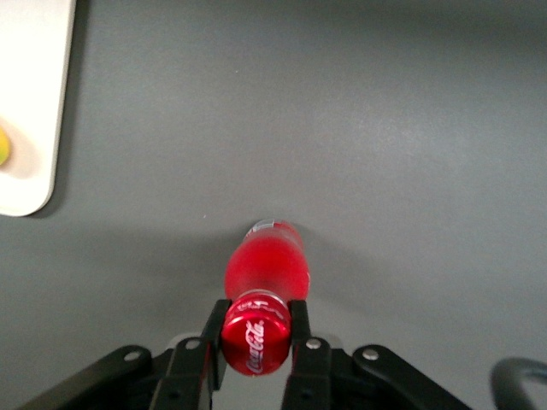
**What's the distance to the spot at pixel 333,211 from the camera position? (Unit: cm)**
32.0 cm.

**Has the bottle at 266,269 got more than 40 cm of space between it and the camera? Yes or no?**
No.

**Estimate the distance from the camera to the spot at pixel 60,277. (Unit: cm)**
33.0 cm.

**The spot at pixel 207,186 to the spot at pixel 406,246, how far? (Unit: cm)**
20.3 cm.

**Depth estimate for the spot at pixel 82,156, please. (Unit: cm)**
32.0 cm.

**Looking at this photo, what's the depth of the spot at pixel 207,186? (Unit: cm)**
32.1 cm.

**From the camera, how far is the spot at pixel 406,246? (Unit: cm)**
32.2 cm.

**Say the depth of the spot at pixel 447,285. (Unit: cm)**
32.4 cm.

